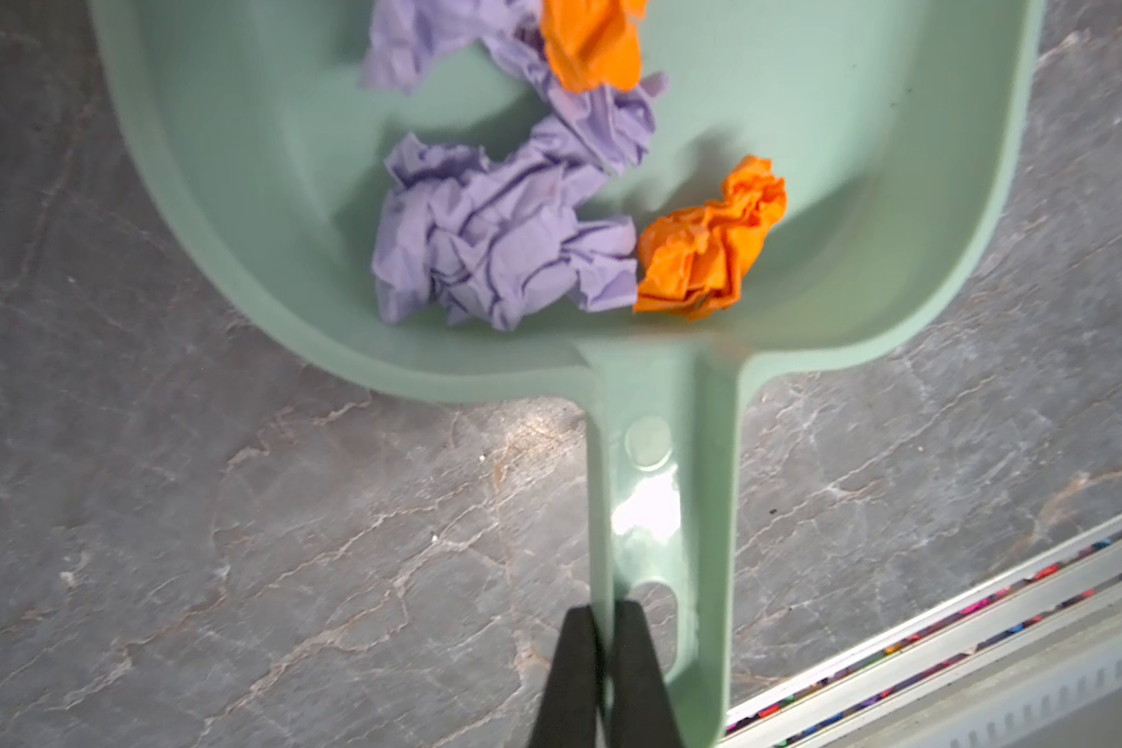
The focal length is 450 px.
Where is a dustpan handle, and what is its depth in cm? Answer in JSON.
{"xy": [663, 410], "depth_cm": 8.8}
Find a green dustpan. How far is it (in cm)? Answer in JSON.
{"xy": [863, 82], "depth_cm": 10.5}
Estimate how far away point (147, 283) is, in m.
0.117
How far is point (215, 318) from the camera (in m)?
0.122
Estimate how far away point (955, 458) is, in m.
0.179
